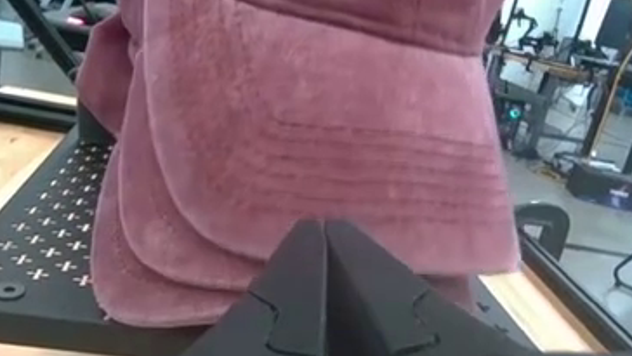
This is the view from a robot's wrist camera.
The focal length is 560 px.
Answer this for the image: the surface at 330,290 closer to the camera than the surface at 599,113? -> yes
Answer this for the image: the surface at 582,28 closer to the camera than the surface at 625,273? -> no
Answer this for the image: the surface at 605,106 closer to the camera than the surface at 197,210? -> no
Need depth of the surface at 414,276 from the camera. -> 8 cm
